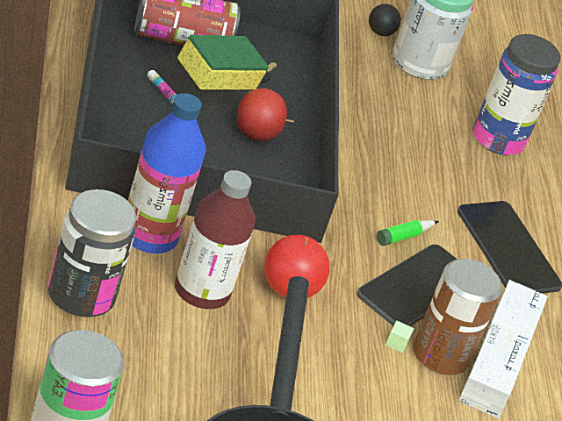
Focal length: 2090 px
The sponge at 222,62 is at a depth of 8.0 feet.
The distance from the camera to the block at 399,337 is 7.5 feet.
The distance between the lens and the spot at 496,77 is 8.4 feet.
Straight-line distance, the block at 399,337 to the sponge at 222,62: 1.3 feet.
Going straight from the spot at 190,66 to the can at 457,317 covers 1.5 feet.
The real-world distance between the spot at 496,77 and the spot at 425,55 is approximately 0.4 feet.
